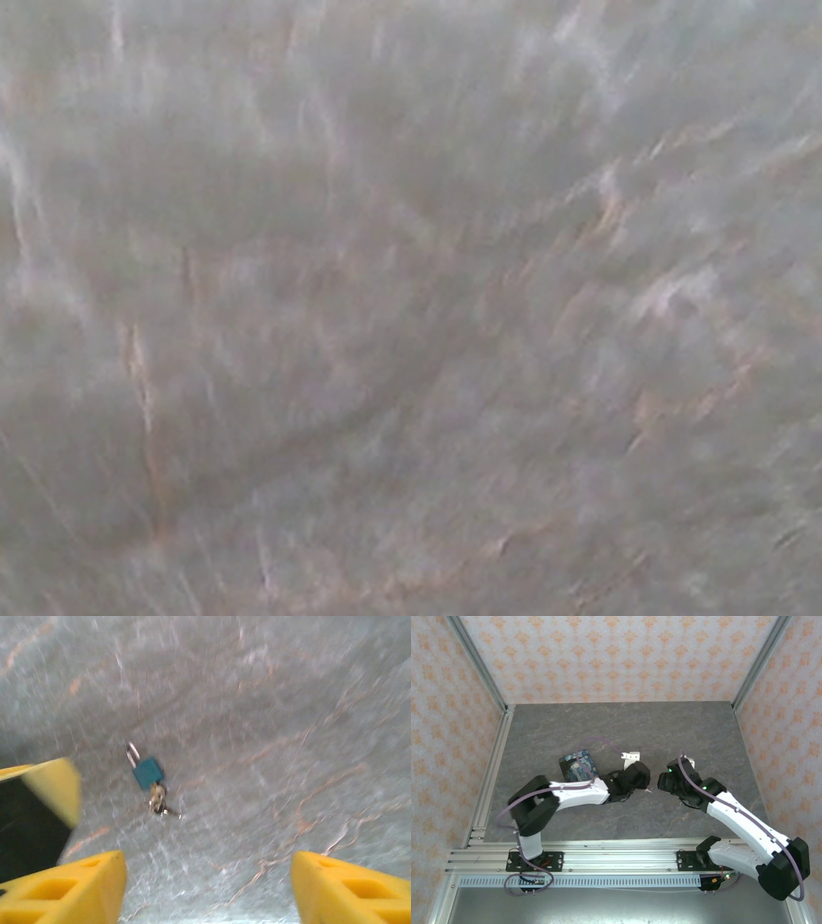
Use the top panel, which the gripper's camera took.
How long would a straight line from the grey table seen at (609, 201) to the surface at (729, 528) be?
8.1 cm
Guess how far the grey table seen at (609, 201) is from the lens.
27.1 cm
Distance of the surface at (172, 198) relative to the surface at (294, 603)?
8.4 cm
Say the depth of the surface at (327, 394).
21.6 cm
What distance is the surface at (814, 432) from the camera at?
26.3 cm
